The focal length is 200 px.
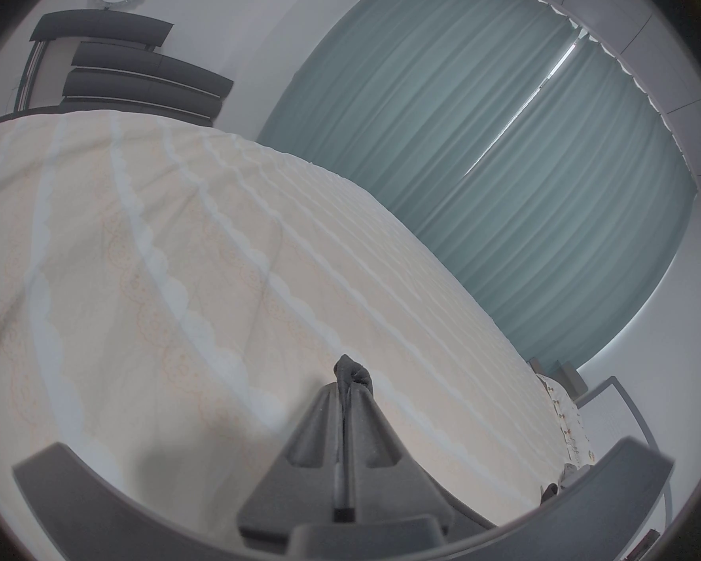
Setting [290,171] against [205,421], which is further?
[290,171]

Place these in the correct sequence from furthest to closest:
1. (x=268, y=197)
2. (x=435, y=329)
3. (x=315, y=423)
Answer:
(x=435, y=329)
(x=268, y=197)
(x=315, y=423)

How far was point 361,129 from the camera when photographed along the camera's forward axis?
4.128 ft

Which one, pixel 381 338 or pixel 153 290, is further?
pixel 381 338

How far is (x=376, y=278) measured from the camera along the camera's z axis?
294mm

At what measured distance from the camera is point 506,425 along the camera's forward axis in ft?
0.804

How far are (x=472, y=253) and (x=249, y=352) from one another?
1.398 meters

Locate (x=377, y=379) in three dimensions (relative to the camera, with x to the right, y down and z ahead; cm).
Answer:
(2.2, 8.0, 15.6)

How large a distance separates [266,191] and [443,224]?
122.8 centimetres

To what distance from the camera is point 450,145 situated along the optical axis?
107.7cm

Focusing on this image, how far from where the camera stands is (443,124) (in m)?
1.047

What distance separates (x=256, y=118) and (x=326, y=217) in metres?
1.867

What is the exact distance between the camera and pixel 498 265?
115.0 cm

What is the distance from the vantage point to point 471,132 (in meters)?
0.996

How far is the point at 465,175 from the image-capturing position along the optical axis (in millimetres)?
1098

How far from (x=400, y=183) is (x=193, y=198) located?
4.404 ft

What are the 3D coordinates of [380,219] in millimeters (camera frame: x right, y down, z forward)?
(105, -211, 688)

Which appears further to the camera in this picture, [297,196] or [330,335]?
[297,196]

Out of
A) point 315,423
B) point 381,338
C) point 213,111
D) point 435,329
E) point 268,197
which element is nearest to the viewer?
point 315,423

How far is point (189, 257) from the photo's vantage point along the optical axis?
0.386 feet

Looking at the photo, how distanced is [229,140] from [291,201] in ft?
0.672

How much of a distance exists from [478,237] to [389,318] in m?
1.240

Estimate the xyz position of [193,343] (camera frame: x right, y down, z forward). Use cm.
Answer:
(-8.1, 3.3, 8.7)
